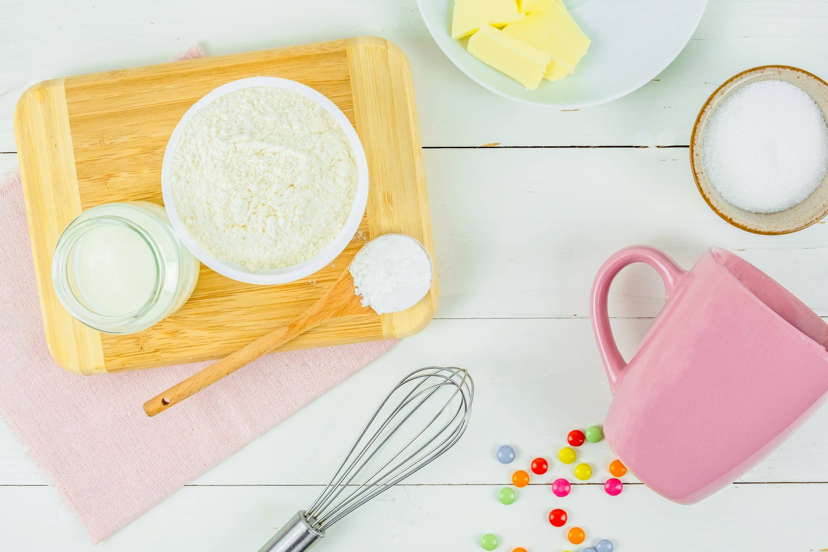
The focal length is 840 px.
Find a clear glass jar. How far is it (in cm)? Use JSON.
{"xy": [123, 267], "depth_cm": 48.2}
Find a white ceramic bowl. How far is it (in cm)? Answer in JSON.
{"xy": [315, 259], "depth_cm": 48.5}
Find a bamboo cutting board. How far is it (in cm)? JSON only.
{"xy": [127, 163], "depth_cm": 51.3}
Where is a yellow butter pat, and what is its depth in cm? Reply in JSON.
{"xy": [509, 55], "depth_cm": 51.2}
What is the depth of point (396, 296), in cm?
50.6
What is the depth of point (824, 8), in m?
0.550
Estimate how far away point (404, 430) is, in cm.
57.3
